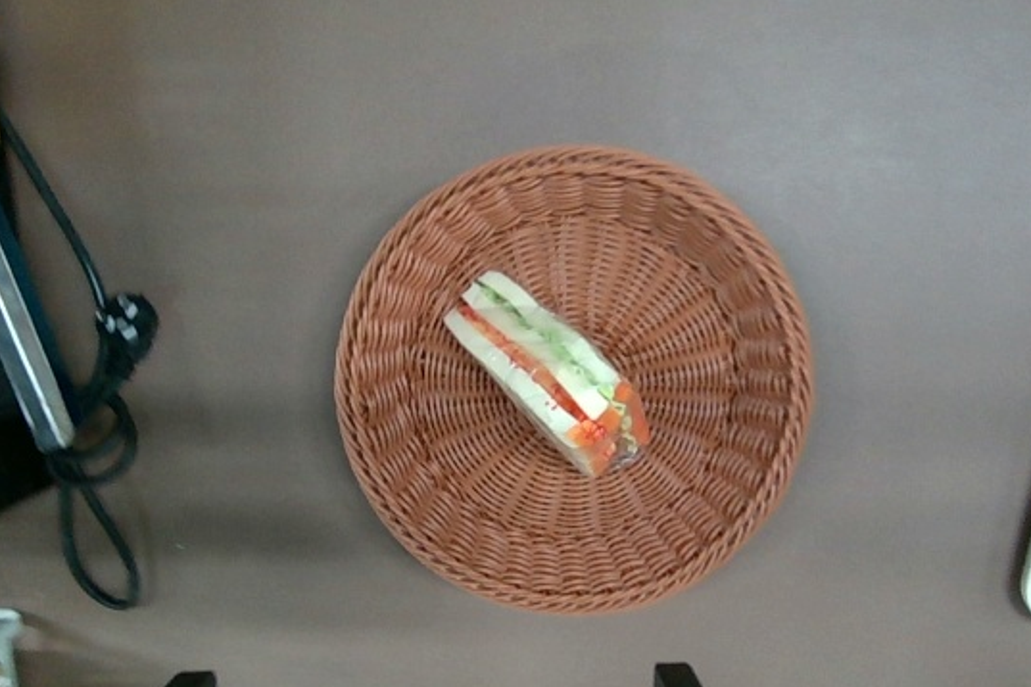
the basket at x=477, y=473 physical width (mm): 288
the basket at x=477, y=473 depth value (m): 0.511
